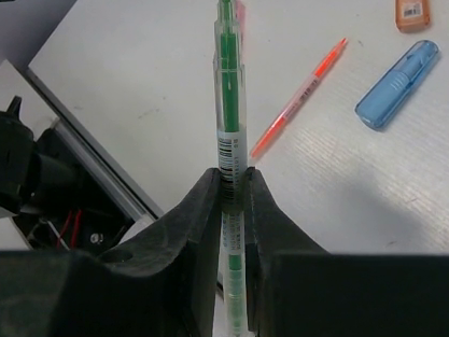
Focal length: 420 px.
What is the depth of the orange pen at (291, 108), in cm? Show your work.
True size ≈ 13.9 cm
Opposite edges: (253, 157), (346, 39)
Size in pixels = √((346 − 253)² + (157 − 39)²) = 150 px
Distance from the camera = focal length × true size / size in pixels = 420 × 13.9 / 150 = 38.9 cm
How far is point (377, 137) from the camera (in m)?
0.343
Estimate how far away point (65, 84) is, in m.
0.561
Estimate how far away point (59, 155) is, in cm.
49.8
